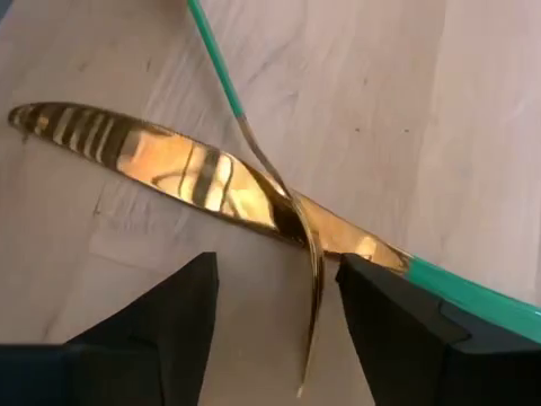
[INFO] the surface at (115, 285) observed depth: 9.1 cm
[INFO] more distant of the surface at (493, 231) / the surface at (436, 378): the surface at (493, 231)
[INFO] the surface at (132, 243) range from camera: 9.4 cm
